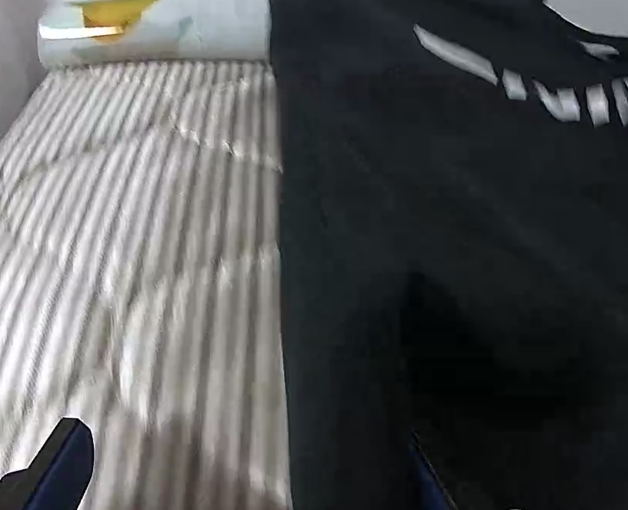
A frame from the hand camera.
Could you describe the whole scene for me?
A black garment with white markings near its neckline lies spread out on the right, over a quilted, striped surface in pale and grey-brown tones. At the top left is a rounded, whitish item with a yellow patch on it. Dark gripper tips poke in at the bottom of the view.
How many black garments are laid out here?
There is one black garment.
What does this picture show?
It shows a black shirt-like garment with white markings laid flat on a striped, quilted surface, seen from just above a gripper.
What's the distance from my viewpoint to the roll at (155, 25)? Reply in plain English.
The camera sees the roll at (155, 25) at a depth of 27.9 centimeters.
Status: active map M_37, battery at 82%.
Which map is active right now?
Map M_37.
